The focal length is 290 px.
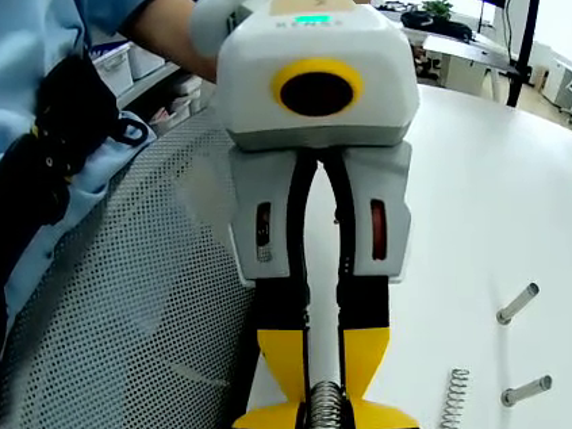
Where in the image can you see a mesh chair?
(118, 339)

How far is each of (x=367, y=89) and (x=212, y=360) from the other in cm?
22.8

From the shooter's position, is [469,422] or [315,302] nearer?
[469,422]

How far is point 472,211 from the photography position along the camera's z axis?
11.85 inches

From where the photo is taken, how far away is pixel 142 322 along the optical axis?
0.596 ft

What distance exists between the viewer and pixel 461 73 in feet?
7.122

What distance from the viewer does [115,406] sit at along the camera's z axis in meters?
0.139

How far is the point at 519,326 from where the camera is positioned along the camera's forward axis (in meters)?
0.190

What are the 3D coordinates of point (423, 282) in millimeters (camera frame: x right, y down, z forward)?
(131, 62, 244)

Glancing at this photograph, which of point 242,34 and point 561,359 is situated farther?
point 561,359

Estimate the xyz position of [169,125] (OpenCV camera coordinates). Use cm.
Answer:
(-72.9, -57.7, 162.7)

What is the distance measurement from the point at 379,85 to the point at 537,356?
27.8 cm

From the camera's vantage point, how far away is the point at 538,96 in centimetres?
270.1

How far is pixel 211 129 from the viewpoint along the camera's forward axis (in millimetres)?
253

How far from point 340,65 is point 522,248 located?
0.328 meters

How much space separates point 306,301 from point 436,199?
0.275 m

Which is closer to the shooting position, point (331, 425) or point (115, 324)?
point (331, 425)

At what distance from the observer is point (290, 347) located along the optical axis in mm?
111
